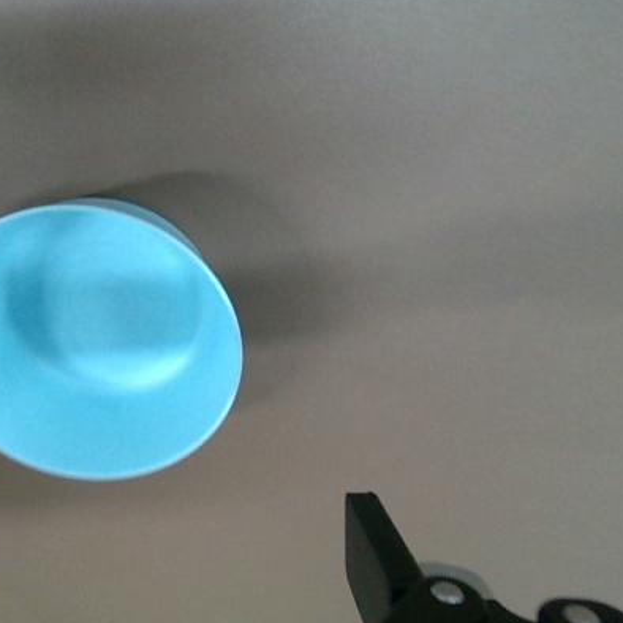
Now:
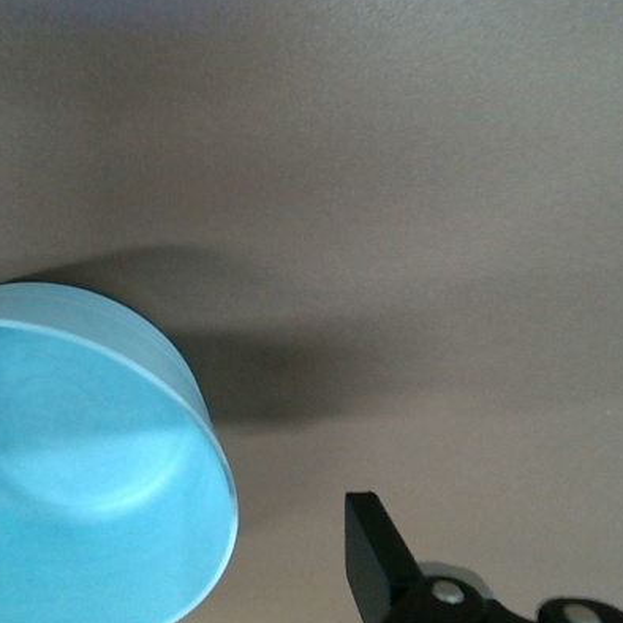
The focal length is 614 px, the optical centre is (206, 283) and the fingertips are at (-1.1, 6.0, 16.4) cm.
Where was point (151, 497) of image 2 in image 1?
[176, 371]
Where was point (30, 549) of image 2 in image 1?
[86, 413]
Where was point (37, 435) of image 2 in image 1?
[91, 323]
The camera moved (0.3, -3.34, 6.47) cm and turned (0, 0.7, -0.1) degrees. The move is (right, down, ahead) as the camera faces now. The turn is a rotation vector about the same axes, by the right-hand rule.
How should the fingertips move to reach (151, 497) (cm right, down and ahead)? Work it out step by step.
Same point in image 1: (176, 371)
Lens distortion: small
With the camera's turn undone = (176, 371) rotated by (0, -0.7, 0.1) degrees = (168, 371)
Shift in y = 371 - 497 = -126 px
Pixels from centre = 371 - 283 = 88 px
Depth = (focal length · move down - pixels from centre · move ahead) / shift = (614 · (-3.34) - 88 · 6.47) / (-126) = (-2050.76 - 569.36) / (-126) = -2620.12 / (-126) = 20.8 cm
Right of the camera = (x - centre x) · depth / focal length = (151 - 206) · 20.8 / 614 = -1.9 cm
Down from the camera = (y - centre y) · depth / focal length = (497 - 283) · 20.8 / 614 = 7.2 cm
From the fingertips = (right, down, depth) - fingertips = (-1.9, 7.2, 20.8) - (-1.1, 6.0, 16.4) = (-0.8, 1.2, 4.4) cm
If I closed now, would that point be between the fingertips? no
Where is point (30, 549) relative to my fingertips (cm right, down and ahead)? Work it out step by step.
Same point in image 1: (86, 413)
Lens distortion: small
With the camera's turn undone = (86, 413) rotated by (0, -0.7, 0.1) degrees = (78, 413)
Shift in y = 413 - 549 = -136 px
Pixels from centre = 413 - 283 = 130 px
Depth = (focal length · move down - pixels from centre · move ahead) / shift = (614 · (-3.34) - 130 · 6.47) / (-136) = (-2050.76 - 841.1) / (-136) = -2891.86 / (-136) = 21.3 cm
Right of the camera = (x - centre x) · depth / focal length = (30 - 206) · 21.3 / 614 = -6.1 cm
Down from the camera = (y - centre y) · depth / focal length = (549 - 283) · 21.3 / 614 = 9.2 cm
From the fingertips = (right, down, depth) - fingertips = (-6.1, 9.2, 21.3) - (-1.1, 6.0, 16.4) = (-5.0, 3.2, 4.9) cm
If I closed now, would that point be between the fingertips? no
